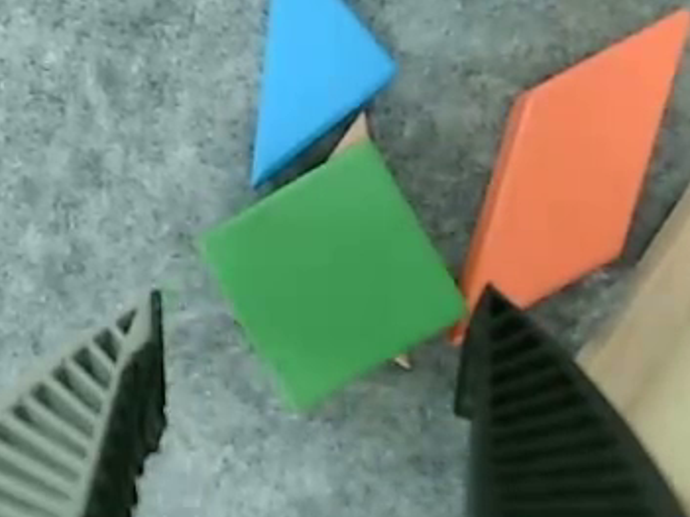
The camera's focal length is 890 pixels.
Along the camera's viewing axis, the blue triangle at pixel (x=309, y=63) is 14 cm out.
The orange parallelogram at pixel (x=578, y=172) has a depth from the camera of 15 cm.
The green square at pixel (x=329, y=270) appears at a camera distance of 14 cm.
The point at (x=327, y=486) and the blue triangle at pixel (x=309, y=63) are 7 cm apart.
